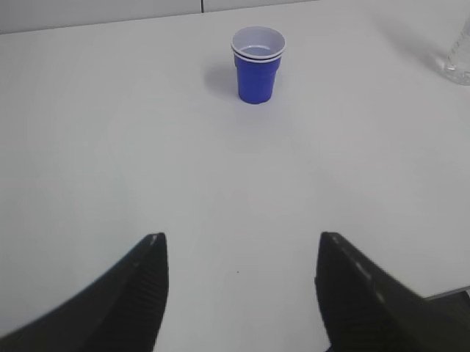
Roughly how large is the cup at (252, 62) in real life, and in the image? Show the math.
Actual size ≈ 10.2 cm
Endpoints: (242, 99), (263, 27)
Size in the image = sqrt((263 - 242)^2 + (99 - 27)^2) = 75 px
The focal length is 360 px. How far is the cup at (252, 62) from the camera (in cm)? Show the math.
Distance from the camera = focal length * actual size / size in the image = 360 * 10.2 / 75 = 49.0 cm
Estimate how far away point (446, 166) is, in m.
0.457
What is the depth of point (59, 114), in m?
0.506
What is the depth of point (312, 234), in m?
0.395
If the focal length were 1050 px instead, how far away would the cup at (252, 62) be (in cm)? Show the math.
Distance from the camera = focal length * actual size / size in the image = 1050 * 10.2 / 75 = 142.8 cm
